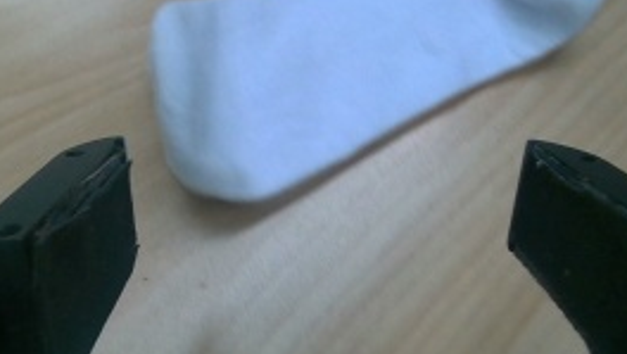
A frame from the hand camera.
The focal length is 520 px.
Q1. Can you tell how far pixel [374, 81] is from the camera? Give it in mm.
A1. About 193 mm.

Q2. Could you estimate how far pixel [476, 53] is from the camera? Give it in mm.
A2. Estimated at 206 mm.

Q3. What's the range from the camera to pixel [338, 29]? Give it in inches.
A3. That's 8.0 in.

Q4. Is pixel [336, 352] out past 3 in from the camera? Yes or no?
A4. Yes.

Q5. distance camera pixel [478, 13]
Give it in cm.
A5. Somewhere near 21.8 cm.

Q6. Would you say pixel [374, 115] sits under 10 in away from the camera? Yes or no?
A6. Yes.

